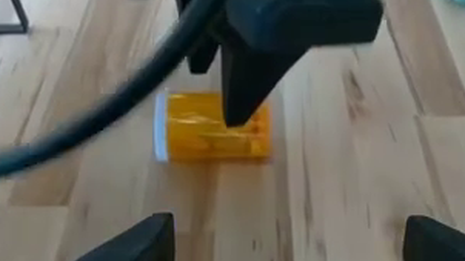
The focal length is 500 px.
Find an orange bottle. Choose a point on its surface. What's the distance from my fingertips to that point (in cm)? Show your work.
Where the fingertips would meet: at (300, 240), depth ~ 11.0 cm
Orange bottle: at (194, 135), depth ~ 30.9 cm
Ahead = object depth - fingertip depth = 30.9 - 11.0 = 19.9 cm
Right of the fingertips ~ -4.7 cm
Down from the fingertips ~ -3.0 cm
Distance = sqrt(ahead**2 + right**2 + down**2) = sqrt(19.9**2 + (-4.7)**2 + (-3.0)**2) = 20.7 cm
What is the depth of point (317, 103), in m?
0.354
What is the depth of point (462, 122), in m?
0.343
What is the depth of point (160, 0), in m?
0.433
